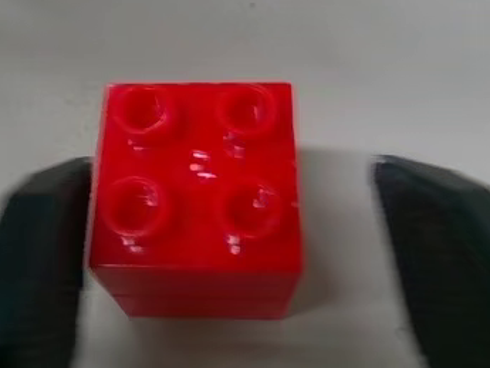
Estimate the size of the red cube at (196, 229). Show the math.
True span ≈ 4.3 cm
Edges: (196, 84), (196, 316)
Span in the image = 316 - 84 = 232 px
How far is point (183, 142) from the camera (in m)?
0.092
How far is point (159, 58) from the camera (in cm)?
14.3
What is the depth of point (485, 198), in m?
0.077
